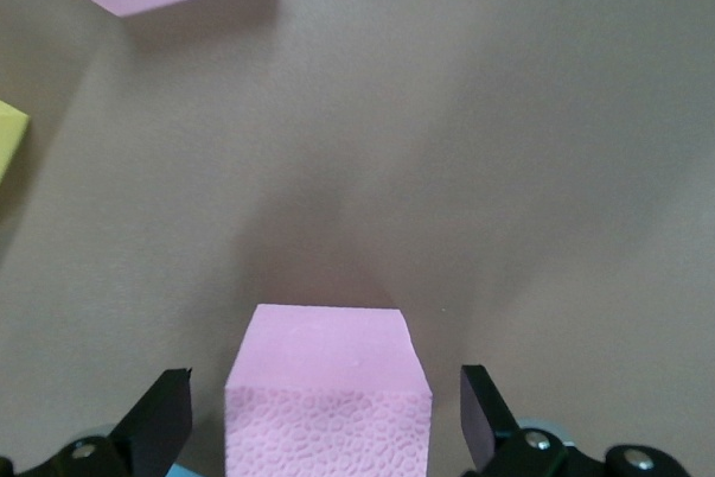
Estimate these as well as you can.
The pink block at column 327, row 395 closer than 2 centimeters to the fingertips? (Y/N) N
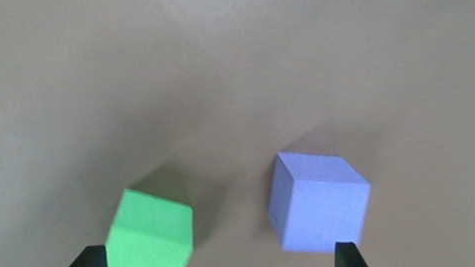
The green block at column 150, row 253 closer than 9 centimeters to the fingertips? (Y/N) N
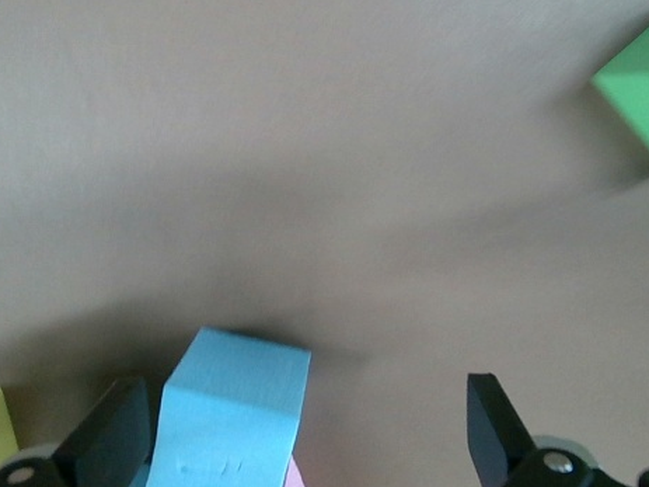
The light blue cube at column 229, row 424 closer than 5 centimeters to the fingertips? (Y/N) N
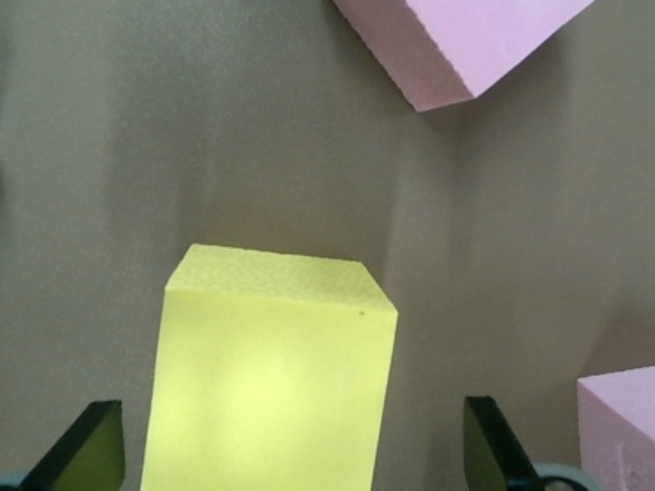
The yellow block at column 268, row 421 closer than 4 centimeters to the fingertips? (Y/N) Y
